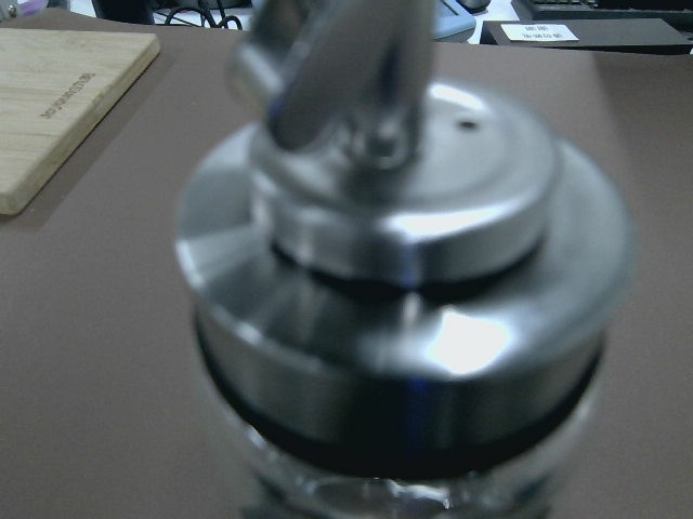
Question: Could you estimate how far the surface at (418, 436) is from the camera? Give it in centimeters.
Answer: approx. 16.3 centimeters

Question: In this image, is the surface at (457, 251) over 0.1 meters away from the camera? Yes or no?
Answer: yes

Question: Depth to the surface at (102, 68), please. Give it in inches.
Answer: approx. 16.1 inches

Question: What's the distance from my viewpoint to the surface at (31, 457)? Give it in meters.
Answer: approx. 0.201 meters

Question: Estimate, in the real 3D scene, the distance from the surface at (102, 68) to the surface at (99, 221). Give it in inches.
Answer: approx. 7.0 inches

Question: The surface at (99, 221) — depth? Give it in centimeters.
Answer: approx. 30.2 centimeters

